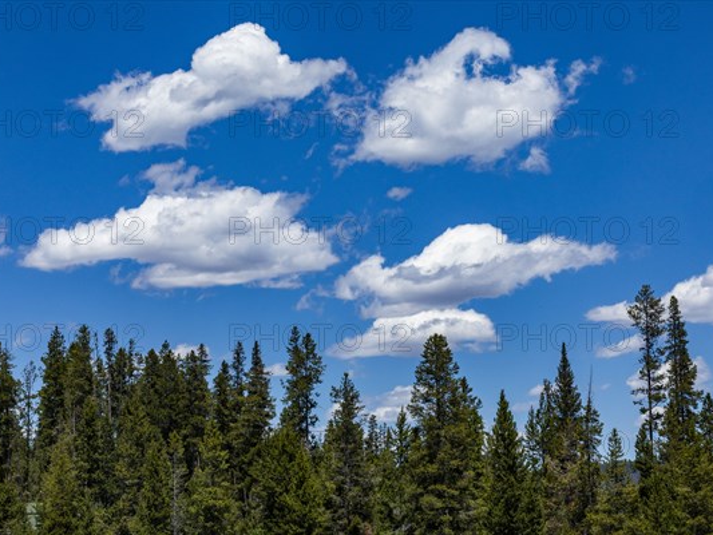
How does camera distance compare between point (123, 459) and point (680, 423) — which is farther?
point (123, 459)

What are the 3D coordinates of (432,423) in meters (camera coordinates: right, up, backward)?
(4.93, -10.09, -52.92)

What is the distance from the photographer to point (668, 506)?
5204cm

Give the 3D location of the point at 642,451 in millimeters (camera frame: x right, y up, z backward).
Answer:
(20981, -13496, -59942)

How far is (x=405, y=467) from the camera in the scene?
5683cm

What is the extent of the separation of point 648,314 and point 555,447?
13.5 meters

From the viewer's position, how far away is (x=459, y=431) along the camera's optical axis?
172 feet

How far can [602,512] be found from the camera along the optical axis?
183ft

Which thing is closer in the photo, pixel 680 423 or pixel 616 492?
pixel 616 492

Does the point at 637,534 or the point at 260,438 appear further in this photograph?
the point at 260,438

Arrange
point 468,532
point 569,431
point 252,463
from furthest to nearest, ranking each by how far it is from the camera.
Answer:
point 252,463
point 569,431
point 468,532

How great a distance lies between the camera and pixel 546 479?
66.1m

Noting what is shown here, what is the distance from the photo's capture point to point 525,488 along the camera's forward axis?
169 ft

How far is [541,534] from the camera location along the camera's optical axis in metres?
51.2

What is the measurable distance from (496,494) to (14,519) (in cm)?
5003

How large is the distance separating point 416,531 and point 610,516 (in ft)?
43.8

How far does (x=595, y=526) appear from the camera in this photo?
54837 millimetres

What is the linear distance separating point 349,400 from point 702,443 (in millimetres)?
30725

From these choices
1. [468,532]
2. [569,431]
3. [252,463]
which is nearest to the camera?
[468,532]

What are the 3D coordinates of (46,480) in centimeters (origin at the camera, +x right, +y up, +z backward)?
(-2941, -2024, -7774)

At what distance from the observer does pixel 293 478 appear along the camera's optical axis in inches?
2380

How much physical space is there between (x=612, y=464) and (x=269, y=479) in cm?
2480

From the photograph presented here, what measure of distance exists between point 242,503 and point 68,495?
15016mm
